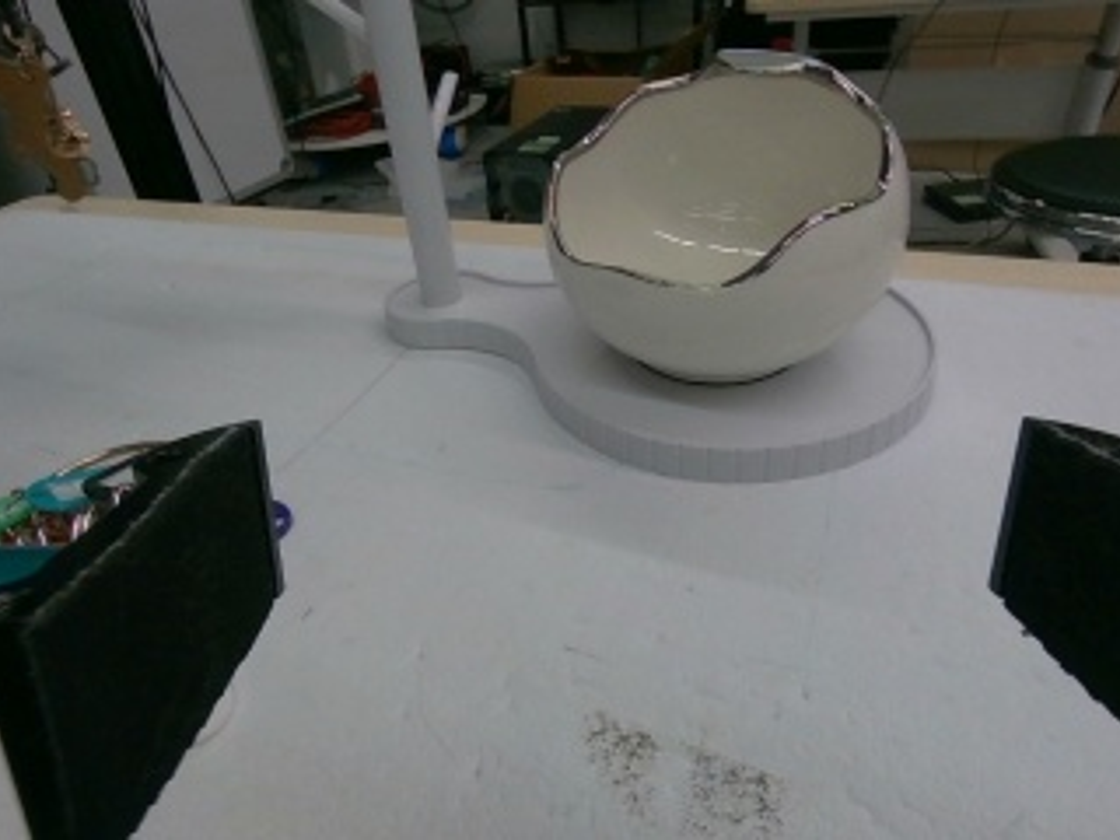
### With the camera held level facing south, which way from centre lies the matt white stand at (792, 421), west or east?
West.

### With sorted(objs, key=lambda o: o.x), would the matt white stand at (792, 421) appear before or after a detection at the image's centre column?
After.

